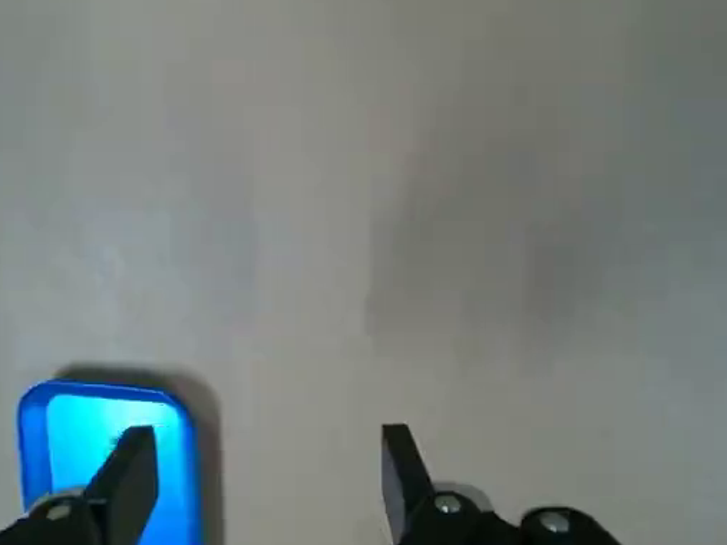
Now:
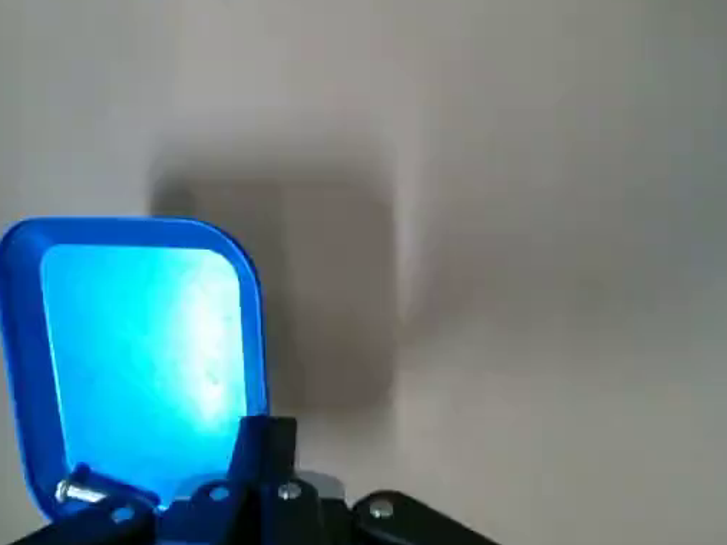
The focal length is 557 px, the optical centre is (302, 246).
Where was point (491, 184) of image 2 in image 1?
[347, 322]
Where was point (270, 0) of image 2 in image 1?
[190, 171]
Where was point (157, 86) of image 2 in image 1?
[98, 223]
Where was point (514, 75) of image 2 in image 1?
[364, 247]
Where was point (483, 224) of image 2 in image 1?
[341, 351]
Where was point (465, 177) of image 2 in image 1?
[329, 315]
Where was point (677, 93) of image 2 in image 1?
[473, 272]
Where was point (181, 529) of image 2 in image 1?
on the gripper
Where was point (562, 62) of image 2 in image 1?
[397, 242]
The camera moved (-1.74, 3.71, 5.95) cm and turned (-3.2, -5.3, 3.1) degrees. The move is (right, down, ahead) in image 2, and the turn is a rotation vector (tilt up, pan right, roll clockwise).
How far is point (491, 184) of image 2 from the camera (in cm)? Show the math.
Same point in image 1: (347, 322)
Lens distortion: small
Without the rotation = (347, 322) rotated by (3.2, 5.3, -3.1) degrees = (402, 287)
Disparity in y = 287 − 184 = 103 px
Pixels from centre = 287 − 246 = 41 px
Depth = (focal length × move down − pixels from centre × move ahead) ÷ disparity = (557 × 3.71 − 41 × 5.95) ÷ 103 = (2066.47 − 243.95) ÷ 103 = 1822.52 ÷ 103 = 17.7 cm
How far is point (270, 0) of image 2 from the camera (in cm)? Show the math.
Same point in image 1: (190, 171)
Lens distortion: small
Without the rotation = (190, 171) rotated by (3.2, 5.3, -3.1) degrees = (237, 145)
Disparity in y = 145 − 0 = 145 px
Pixels from centre = 145 − 246 = -101 px
Depth = (focal length × move down − pixels from centre × move ahead) ÷ disparity = (557 × 3.71 − (-101) × 5.95) ÷ 145 = (2066.47 − (-600.95)) ÷ 145 = 2667.42 ÷ 145 = 18.4 cm
